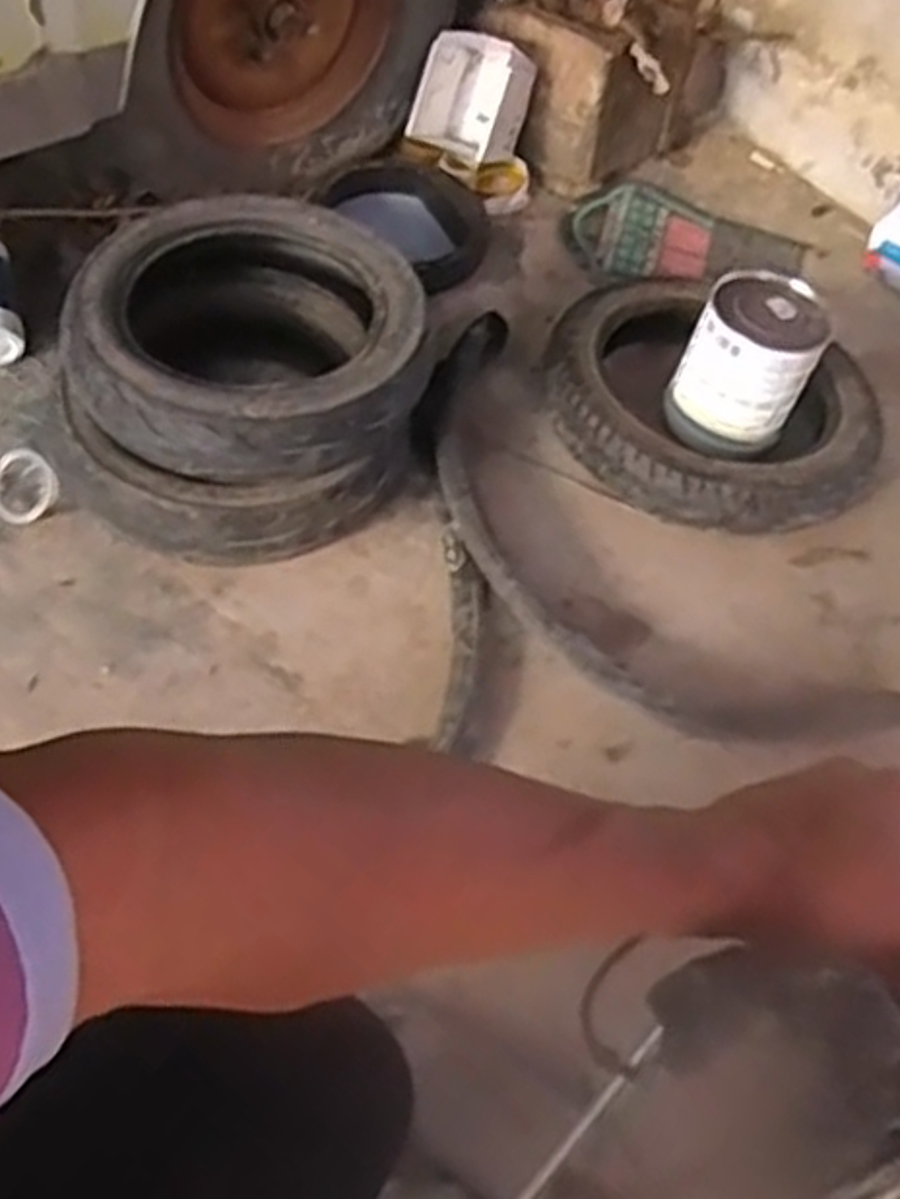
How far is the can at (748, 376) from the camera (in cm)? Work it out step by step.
Endpoints: (789, 276), (706, 452)
Actual span ~ 21.4 cm
Apparent span = sqrt((789 - 706)**2 + (452 - 276)**2) = 195 px
Focal length ~ 1190 px
Distance = focal length * actual span / apparent span = 1190 * 21.4 / 195 = 130.6 cm
